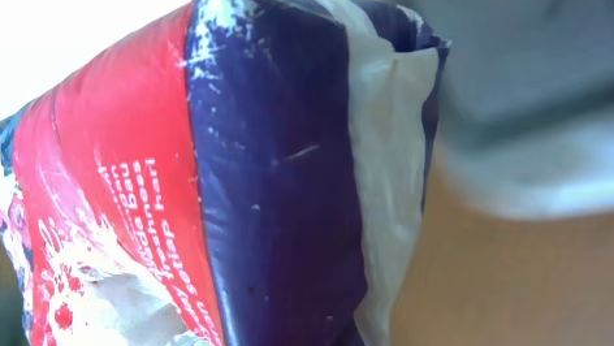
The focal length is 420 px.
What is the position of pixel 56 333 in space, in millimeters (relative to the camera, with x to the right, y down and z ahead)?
(-73, 47, 117)

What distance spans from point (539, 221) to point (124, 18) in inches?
12.19

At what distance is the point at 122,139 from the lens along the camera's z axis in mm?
74

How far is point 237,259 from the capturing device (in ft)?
0.199

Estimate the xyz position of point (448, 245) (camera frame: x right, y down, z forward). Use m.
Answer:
(0.078, 0.040, 0.238)

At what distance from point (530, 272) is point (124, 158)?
19.1cm

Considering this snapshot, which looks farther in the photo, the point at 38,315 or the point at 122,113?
the point at 38,315

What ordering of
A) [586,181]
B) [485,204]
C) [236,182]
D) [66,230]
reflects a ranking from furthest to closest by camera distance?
[485,204], [586,181], [66,230], [236,182]

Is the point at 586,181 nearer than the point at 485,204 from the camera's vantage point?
Yes

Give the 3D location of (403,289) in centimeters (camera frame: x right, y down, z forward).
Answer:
(6.0, 7.2, 26.4)

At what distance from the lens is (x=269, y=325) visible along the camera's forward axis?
62 millimetres

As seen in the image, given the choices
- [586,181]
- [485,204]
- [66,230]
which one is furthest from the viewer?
[485,204]

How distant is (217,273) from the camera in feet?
0.205

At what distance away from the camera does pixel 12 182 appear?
0.119 m

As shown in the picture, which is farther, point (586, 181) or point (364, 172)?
point (586, 181)

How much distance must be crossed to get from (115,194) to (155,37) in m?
0.032

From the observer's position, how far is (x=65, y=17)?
0.314 meters

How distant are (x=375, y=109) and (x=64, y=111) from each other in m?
0.069

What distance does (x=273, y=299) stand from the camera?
6.2cm

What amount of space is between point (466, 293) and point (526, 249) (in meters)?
0.042

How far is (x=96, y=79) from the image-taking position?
0.080m

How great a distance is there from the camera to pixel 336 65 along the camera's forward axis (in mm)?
62

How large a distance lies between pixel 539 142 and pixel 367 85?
0.155 m
